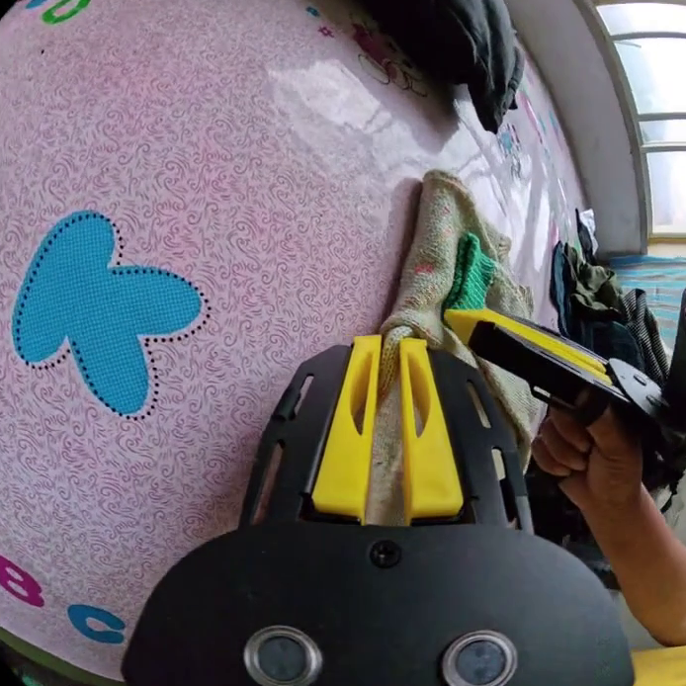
The distance between the lens and the spot at (393, 160) is 22 centimeters.
The actual distance between the spot at (334, 208) and the spot at (393, 160) is close to 9 centimeters.
Looking through the camera, the spot at (556, 300) is about 58 centimeters away.
Of the spot at (334, 208) and the spot at (464, 457), the lower depth value goes to the spot at (464, 457).
The camera sees the spot at (316, 297) at a depth of 19 centimeters.
